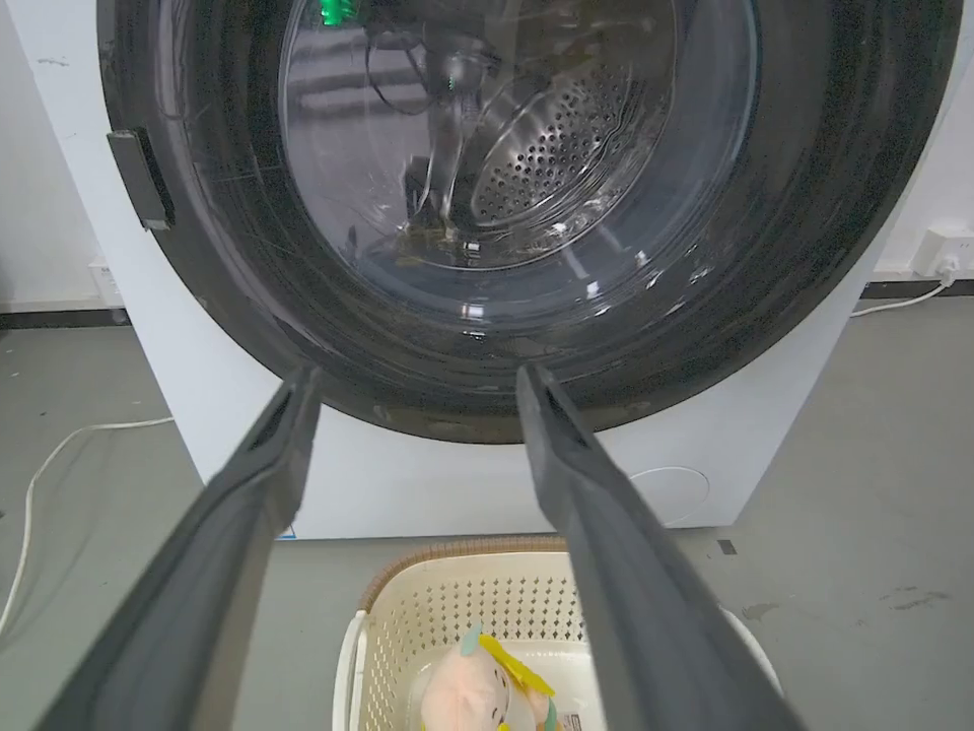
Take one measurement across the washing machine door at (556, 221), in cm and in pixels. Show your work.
Actual size: about 45.7 cm
Endpoints: (165, 221), (883, 221)
Size in pixels = 883 - 165 = 718 px
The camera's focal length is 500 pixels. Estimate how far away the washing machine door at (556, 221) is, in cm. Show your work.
Depth = focal length * actual size / size in pixels = 500 * 45.7 / 718 = 31.8 cm
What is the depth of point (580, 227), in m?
0.400
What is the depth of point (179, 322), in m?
0.399
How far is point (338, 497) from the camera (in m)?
0.533
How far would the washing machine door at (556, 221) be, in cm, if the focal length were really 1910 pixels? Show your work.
Depth = focal length * actual size / size in pixels = 1910 * 45.7 / 718 = 121.6 cm
